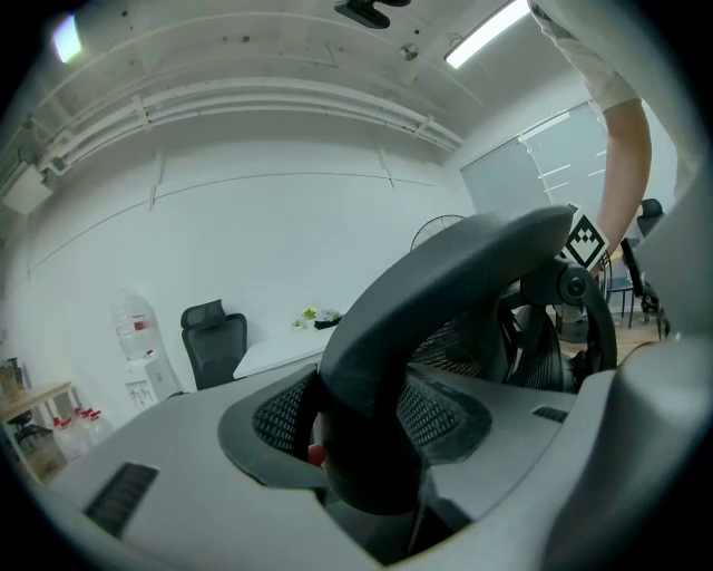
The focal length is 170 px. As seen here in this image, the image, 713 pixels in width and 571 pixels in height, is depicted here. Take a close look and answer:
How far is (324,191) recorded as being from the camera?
1.612 meters

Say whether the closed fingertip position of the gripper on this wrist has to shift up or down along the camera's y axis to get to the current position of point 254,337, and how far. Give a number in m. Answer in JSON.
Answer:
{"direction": "down", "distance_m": 0.375}

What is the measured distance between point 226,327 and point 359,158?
232.6cm

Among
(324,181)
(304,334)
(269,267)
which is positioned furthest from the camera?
(324,181)

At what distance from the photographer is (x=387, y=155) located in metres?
2.133

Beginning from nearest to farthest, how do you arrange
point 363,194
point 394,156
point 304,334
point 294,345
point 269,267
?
point 294,345 → point 304,334 → point 269,267 → point 363,194 → point 394,156

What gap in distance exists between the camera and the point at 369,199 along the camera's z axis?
72.48 inches

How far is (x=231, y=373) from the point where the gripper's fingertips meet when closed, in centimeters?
136.7

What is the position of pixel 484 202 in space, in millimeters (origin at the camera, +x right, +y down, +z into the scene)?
(2065, -1325, 2245)

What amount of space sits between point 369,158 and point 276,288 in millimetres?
2011

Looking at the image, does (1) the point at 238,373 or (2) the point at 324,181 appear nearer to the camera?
(1) the point at 238,373

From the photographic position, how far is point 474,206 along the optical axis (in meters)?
2.422

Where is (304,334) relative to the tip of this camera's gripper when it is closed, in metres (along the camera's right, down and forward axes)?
(-0.395, 0.317, 1.062)

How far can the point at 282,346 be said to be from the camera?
38.95 inches

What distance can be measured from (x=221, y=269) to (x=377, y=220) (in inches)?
63.06

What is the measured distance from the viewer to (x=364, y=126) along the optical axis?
6.850ft

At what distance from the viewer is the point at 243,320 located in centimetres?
108.0

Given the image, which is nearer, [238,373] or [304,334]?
[238,373]

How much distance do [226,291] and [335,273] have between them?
93.6 cm

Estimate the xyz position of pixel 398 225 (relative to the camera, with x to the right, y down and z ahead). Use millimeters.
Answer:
(489, -697, 1965)

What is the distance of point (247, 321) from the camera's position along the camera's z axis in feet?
3.872

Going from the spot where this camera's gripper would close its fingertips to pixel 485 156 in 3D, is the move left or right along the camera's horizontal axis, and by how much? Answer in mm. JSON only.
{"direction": "right", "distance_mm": 2042}

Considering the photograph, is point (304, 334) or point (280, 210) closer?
point (304, 334)

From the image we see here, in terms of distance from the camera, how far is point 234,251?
1.194 m

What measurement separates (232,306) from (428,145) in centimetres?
416.4

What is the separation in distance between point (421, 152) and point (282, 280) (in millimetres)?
3240

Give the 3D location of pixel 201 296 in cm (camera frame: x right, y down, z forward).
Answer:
(-122.4, 10.1, 104.1)
